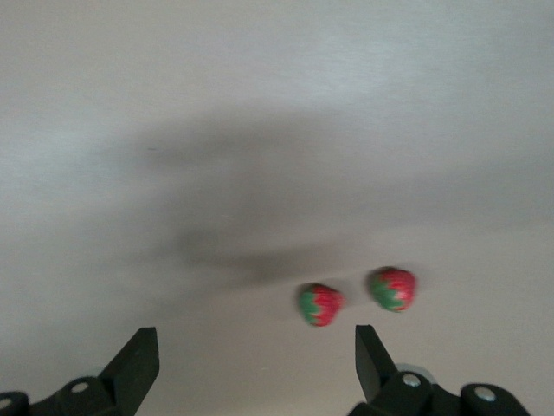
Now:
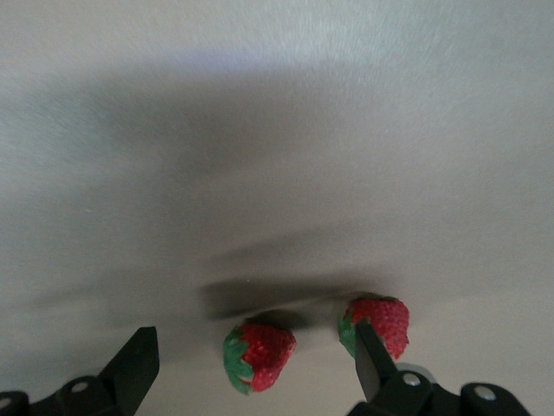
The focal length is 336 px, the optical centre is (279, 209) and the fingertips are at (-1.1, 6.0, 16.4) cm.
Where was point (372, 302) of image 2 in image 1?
[382, 273]
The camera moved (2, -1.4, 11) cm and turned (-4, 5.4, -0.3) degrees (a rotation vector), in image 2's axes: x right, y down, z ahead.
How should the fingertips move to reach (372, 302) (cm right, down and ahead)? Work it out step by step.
Match in image 1: (382, 273)
Lens distortion: small
With the camera's turn undone = (382, 273) rotated by (4, -5.4, 0.3) degrees = (347, 248)
Shift in y = 248 - 302 = -54 px
Pixels from centre = 248 - 209 = 39 px
Depth = (focal length × move down - pixels from centre × move ahead) / shift = (336 × (-1.4) - 39 × 11) / (-54) = (-470.4 - 429) / (-54) = -899.4 / (-54) = 16.7 cm
Right of the camera = (x - centre x) × depth / focal length = (372 - 279) × 16.7 / 336 = 4.6 cm
Down from the camera = (y - centre y) × depth / focal length = (302 - 209) × 16.7 / 336 = 4.6 cm
Offset = (right, down, depth) - fingertips = (4.6, 4.6, 16.7) - (-1.1, 6.0, 16.4) = (5.7, -1.4, 0.3) cm
Between the fingers? no
